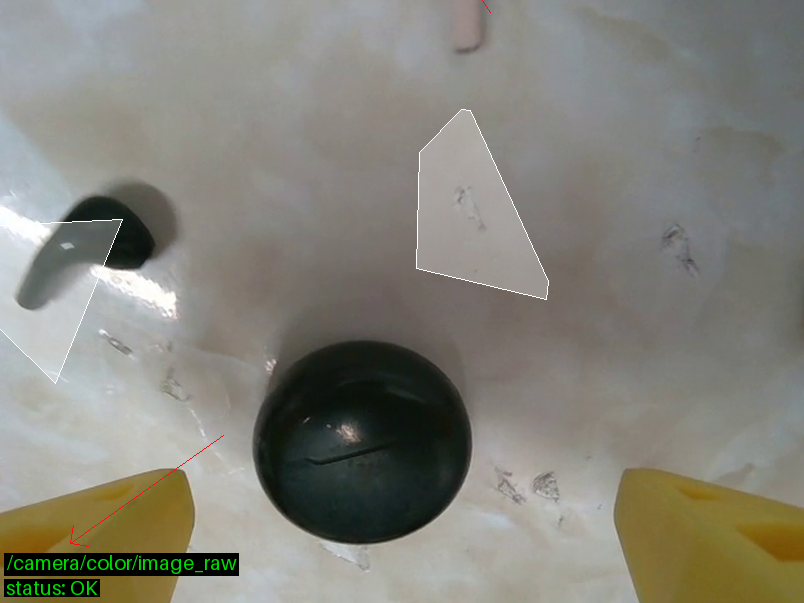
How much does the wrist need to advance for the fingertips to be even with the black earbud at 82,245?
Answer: 22 mm
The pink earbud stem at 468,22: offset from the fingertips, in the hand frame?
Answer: 12 mm to the right, 81 mm up and 41 mm forward
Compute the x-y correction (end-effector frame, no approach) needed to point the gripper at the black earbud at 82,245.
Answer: 62 mm to the left and 42 mm up
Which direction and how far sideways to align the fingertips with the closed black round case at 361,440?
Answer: 9 mm to the left
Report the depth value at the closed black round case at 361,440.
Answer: 108 mm
